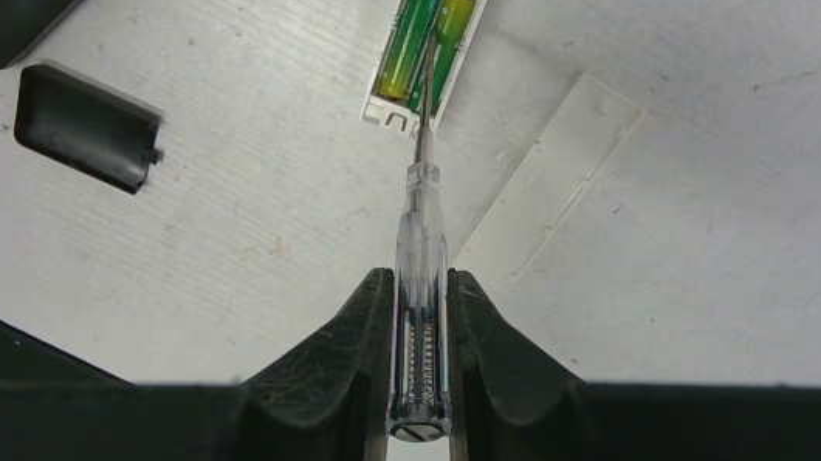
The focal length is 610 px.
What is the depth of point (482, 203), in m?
0.256
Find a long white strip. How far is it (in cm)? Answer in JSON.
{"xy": [552, 178], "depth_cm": 24.6}
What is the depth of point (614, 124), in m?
0.233
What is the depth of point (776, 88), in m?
0.222
